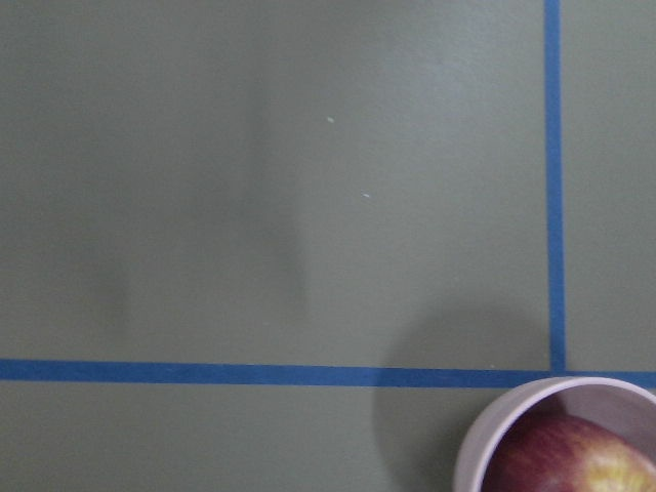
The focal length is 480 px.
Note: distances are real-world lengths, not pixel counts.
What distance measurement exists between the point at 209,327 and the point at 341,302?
0.219 ft

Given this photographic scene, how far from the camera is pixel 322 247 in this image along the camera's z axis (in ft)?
0.799

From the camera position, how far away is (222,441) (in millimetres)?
232

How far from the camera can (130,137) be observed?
23.1cm

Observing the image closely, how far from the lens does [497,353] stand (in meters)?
0.256

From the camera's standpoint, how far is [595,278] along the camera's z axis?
0.876 feet

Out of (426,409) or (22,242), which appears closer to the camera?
(22,242)

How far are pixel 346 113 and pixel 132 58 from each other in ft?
0.357

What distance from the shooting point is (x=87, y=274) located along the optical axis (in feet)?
0.740

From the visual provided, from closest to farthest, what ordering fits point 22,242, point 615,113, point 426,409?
point 22,242
point 426,409
point 615,113

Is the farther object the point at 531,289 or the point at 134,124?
the point at 531,289

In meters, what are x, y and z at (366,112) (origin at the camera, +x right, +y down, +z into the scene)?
(0.020, -0.071, 0.250)

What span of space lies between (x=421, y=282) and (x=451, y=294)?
0.70 inches

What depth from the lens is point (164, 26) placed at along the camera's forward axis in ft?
0.772

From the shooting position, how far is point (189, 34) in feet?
0.778

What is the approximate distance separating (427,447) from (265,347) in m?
0.099

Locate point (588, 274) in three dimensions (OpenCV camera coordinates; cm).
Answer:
(14.6, 1.5, 26.7)

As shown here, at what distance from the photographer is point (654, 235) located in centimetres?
27.4

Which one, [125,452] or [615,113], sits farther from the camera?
[615,113]

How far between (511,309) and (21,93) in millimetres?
269

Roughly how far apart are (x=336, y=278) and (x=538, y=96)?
15.2 centimetres

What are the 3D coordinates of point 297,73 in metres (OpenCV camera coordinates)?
(-0.016, -0.090, 0.245)

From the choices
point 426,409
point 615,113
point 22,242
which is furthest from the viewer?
point 615,113
